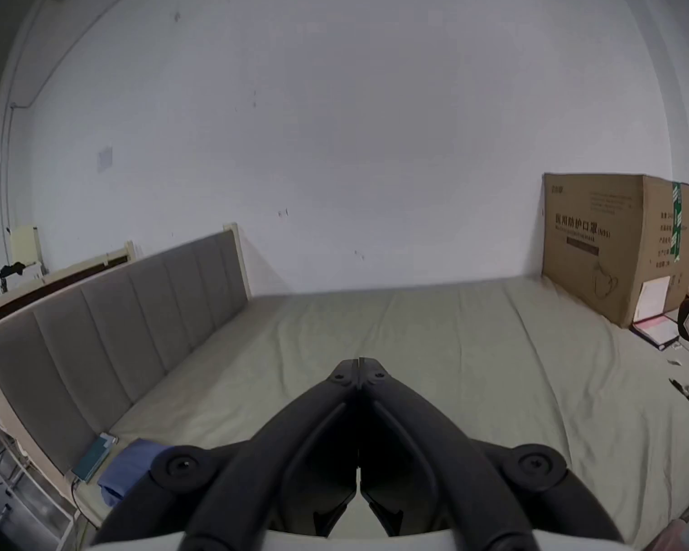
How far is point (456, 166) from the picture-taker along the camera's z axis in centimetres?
97.5

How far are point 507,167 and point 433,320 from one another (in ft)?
2.547

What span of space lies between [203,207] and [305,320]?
819 mm

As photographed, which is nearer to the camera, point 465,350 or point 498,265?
point 465,350

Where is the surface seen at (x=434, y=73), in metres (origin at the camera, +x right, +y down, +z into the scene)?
(0.387, -0.882, 0.845)

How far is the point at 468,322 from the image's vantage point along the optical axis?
30.61 inches

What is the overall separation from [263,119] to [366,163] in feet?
1.755

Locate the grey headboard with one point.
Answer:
(108, 328)

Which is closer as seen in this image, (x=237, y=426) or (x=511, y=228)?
(x=237, y=426)

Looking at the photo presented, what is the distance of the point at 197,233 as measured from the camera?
1.239 metres

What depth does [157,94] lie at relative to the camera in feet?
3.308

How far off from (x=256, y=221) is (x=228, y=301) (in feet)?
1.321

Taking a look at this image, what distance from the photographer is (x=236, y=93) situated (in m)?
0.981

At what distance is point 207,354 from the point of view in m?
0.772

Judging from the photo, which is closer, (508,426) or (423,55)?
(508,426)

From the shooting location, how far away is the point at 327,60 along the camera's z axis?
886 mm

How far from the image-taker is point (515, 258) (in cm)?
105.8

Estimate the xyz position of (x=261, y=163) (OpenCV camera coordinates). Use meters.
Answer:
(-0.393, -0.513, 1.083)
